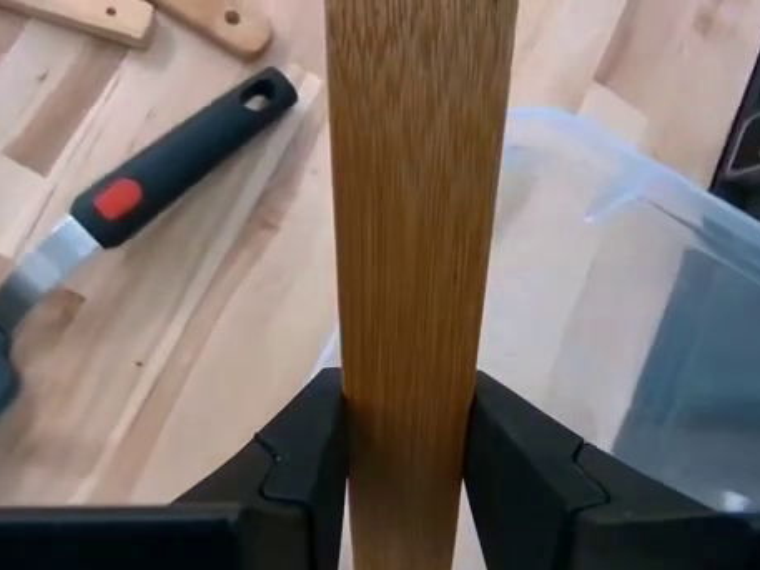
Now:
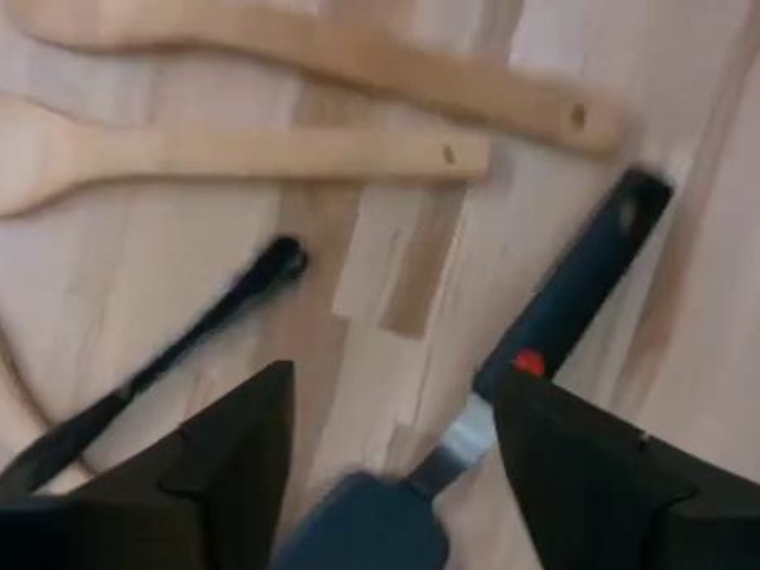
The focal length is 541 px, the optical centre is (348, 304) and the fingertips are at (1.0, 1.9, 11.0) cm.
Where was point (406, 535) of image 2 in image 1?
out of view
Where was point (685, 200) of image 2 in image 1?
[311, 114]
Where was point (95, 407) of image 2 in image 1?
out of view
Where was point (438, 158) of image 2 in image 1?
[100, 8]
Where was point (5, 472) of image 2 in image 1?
out of view
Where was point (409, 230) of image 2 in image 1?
[61, 72]
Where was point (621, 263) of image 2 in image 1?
[241, 136]
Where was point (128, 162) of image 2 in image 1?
out of view
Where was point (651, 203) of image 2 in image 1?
[274, 95]
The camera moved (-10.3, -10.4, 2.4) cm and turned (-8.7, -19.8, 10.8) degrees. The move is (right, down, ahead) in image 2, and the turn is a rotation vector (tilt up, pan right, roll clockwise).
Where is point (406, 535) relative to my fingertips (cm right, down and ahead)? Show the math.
Same point in image 1: out of view, so can't triangulate
Depth by eye ~ 26.5 cm
Right of the camera = (x - centre x) * depth / focal length = (406 - 348) * 26.5 / 541 = 2.8 cm
Down from the camera = (y - centre y) * depth / focal length = (535 - 304) * 26.5 / 541 = 11.3 cm
Offset = (right, down, depth) - fingertips = (2.8, 11.3, 26.5) - (1.0, 1.9, 11.0) = (1.8, 9.4, 15.5) cm
Would closing now pinch that exact spot? no
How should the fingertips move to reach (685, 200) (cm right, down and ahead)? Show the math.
Same point in image 1: (311, 114)
Lens distortion: small
Without the rotation = (311, 114) rotated by (8.7, 19.8, -10.8) degrees = (457, 2)
Shift in x = 457 - 685 = -228 px
Pixels from centre = 457 - 348 = 109 px
Depth = (focal length * move right - pixels from centre * move ahead) / shift = (541 * (-10.3) - 109 * 2.4) / (-228) = (-5572.3 - 261.6) / (-228) = -5833.9 / (-228) = 25.6 cm
Right of the camera ~ 16.2 cm
Down from the camera ~ -5.0 cm
Offset = (right, down, depth) - fingertips = (16.2, -5.0, 25.6) - (1.0, 1.9, 11.0) = (15.2, -6.9, 14.6) cm
Would closing now pinch that exact spot? no
